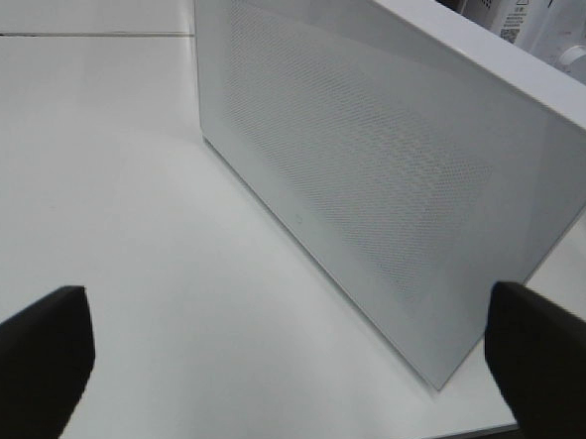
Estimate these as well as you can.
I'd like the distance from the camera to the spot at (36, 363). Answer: 0.097 meters
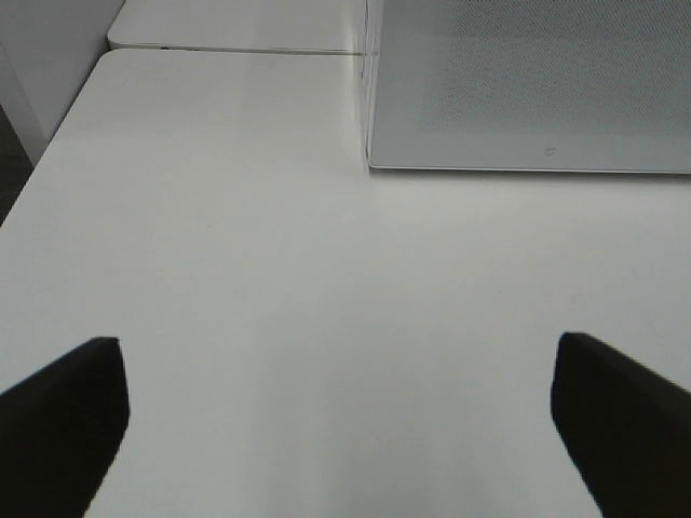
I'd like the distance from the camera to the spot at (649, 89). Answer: 0.440 meters
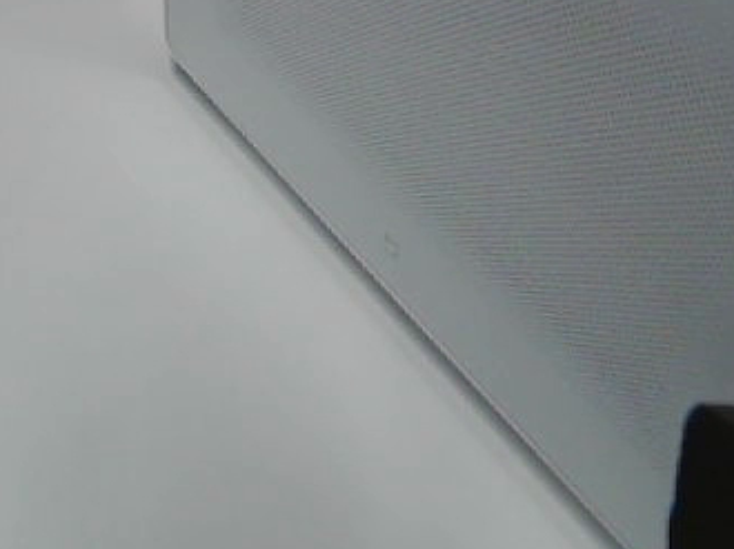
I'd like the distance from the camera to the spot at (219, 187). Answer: 0.481 meters
